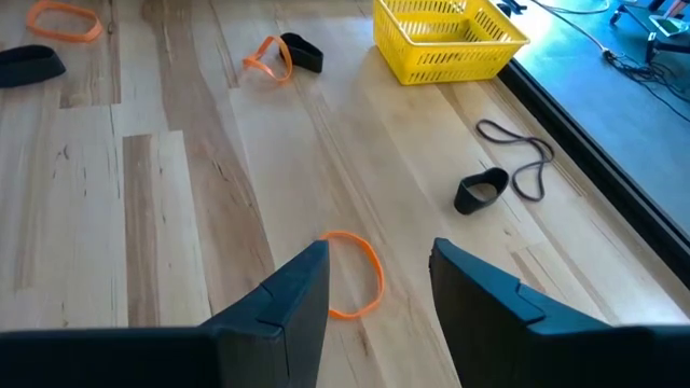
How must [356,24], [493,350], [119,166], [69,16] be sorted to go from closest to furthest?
[493,350], [119,166], [69,16], [356,24]

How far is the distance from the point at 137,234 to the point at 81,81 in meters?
0.170

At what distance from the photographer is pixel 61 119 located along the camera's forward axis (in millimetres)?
273

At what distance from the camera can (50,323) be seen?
0.192 metres

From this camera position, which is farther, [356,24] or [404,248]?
[356,24]

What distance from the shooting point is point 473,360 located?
2.98 inches

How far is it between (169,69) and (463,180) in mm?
288

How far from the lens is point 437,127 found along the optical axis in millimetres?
351

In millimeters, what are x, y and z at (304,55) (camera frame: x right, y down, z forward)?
(-48, -141, 354)

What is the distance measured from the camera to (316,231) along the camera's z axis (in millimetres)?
257

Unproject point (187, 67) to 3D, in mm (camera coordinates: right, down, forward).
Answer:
(-159, -123, 336)

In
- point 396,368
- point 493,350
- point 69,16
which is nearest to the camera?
point 493,350

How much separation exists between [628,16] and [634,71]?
2.879 ft

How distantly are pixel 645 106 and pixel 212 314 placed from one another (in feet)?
9.165

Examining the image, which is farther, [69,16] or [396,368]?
[69,16]

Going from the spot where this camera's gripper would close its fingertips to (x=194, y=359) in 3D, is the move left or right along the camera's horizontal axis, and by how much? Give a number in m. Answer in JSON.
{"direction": "left", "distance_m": 0.026}

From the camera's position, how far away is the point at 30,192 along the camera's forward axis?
9.18 inches

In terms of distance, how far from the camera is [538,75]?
7.035ft

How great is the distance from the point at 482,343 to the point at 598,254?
28.8 centimetres

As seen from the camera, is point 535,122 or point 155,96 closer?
point 155,96

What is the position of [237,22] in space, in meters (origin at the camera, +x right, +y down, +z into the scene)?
(-0.130, -0.196, 0.396)

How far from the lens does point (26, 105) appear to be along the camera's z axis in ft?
0.899

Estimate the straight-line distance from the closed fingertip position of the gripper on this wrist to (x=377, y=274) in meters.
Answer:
0.142

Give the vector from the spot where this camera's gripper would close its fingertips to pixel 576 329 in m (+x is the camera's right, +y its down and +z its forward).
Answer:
(0.026, 0.003, -0.053)

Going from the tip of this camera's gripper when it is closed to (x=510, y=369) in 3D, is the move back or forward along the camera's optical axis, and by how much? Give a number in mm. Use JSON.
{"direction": "back", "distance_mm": 47}

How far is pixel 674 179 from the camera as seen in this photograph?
5.842ft

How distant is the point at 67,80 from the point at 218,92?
12.3 centimetres
